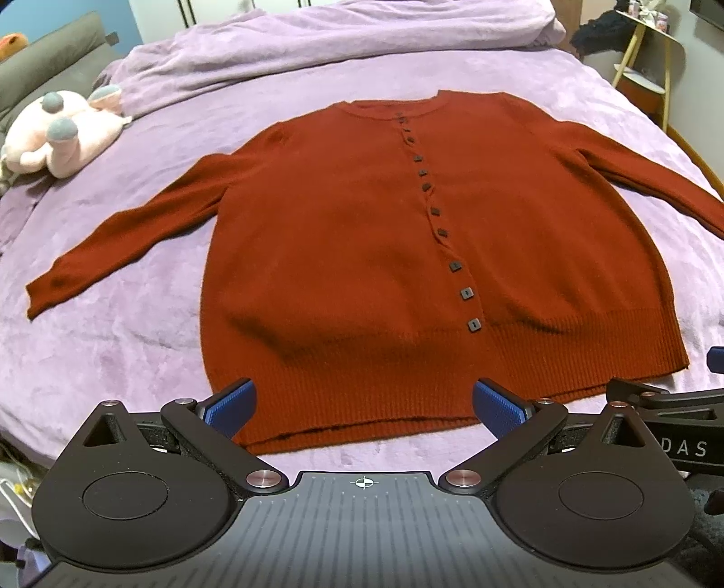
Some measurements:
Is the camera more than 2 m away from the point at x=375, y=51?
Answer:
No
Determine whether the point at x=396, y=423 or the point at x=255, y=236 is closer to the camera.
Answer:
The point at x=396, y=423
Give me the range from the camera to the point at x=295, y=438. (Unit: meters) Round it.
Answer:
Approx. 0.24 m
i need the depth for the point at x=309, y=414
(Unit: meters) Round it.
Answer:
Approx. 0.25 m
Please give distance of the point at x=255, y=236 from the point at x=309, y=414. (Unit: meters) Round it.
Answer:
Approx. 0.19 m
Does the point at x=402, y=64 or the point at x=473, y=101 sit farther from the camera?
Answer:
The point at x=402, y=64
